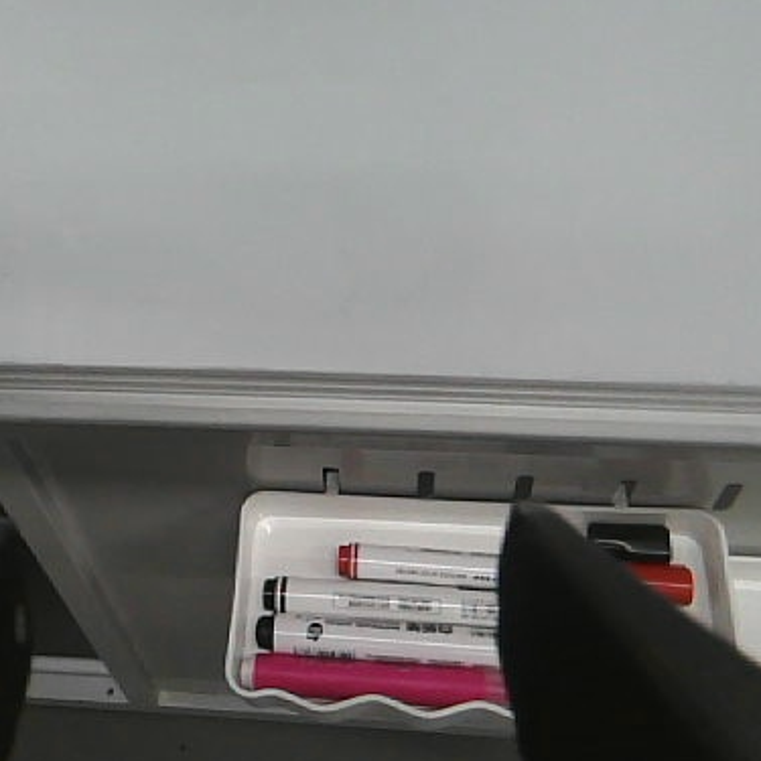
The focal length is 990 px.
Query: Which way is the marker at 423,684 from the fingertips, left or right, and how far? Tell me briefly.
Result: 6.3 cm right.
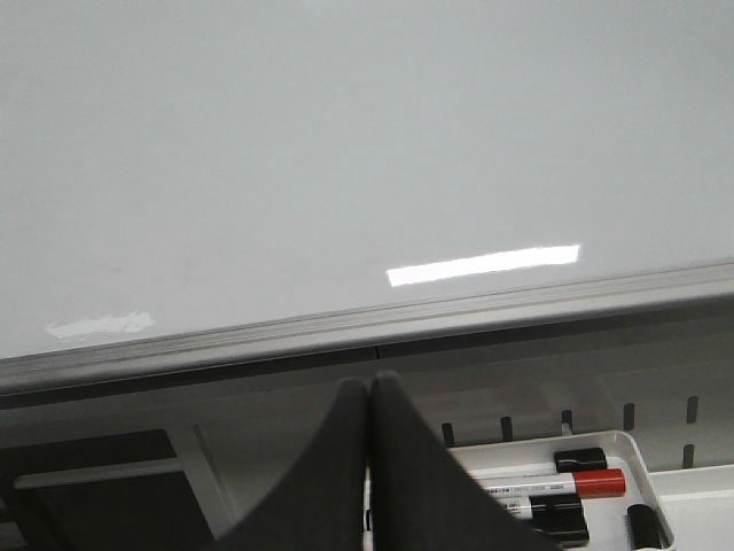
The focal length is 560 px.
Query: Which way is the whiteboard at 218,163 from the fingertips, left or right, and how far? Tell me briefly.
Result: 8.5 cm left.
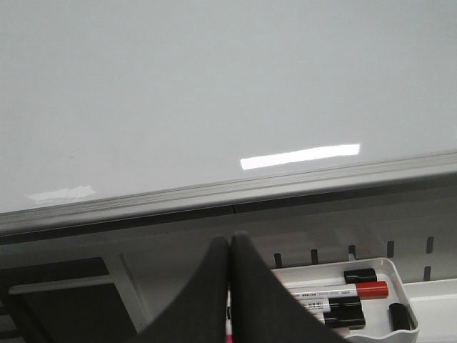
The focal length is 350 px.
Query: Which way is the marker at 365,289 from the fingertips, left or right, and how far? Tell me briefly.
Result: 13.9 cm right.
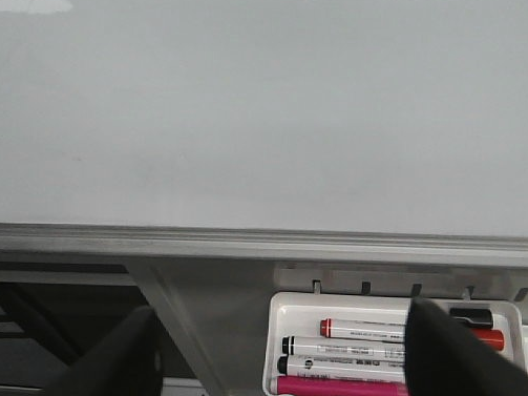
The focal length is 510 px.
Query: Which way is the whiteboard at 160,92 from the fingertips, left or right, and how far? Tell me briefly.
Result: 6.6 cm left.
